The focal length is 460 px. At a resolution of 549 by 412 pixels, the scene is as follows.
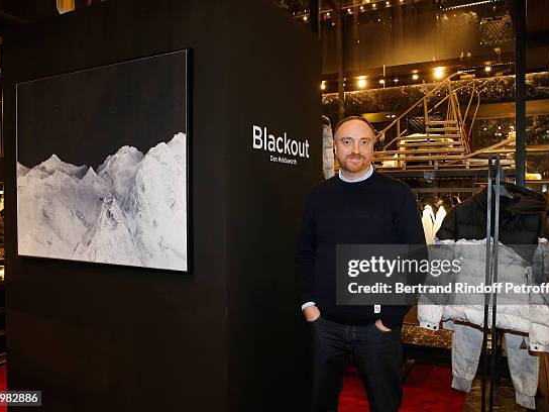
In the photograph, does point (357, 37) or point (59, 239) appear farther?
point (357, 37)

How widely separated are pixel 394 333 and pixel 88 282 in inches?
65.2

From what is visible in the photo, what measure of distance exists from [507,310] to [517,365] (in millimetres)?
401

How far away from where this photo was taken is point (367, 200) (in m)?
2.18

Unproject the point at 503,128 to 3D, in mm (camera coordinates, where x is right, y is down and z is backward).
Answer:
(3100, -1047, -6237)

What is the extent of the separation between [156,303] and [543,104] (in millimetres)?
5593

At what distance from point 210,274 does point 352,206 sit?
2.42 feet

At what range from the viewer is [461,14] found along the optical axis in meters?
4.30

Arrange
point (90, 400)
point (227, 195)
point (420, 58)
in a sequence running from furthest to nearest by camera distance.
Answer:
point (420, 58)
point (90, 400)
point (227, 195)

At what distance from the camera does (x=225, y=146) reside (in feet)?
6.79

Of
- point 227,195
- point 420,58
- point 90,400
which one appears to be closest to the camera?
point 227,195

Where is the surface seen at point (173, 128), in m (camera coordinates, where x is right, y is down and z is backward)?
(-0.47, -0.36, -2.17)

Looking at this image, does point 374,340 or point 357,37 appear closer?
point 374,340

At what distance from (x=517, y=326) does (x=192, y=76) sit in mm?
2310

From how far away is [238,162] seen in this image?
2147 mm

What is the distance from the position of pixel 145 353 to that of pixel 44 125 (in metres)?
1.45

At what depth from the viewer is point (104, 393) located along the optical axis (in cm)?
249

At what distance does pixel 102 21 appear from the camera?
247cm

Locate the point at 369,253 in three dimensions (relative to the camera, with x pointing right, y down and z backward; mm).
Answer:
(451, 227, -2184)

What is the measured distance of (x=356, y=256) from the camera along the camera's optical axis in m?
2.18

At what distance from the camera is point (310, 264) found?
2338 millimetres

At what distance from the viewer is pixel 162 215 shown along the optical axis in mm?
2210

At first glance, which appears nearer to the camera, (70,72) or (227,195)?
(227,195)
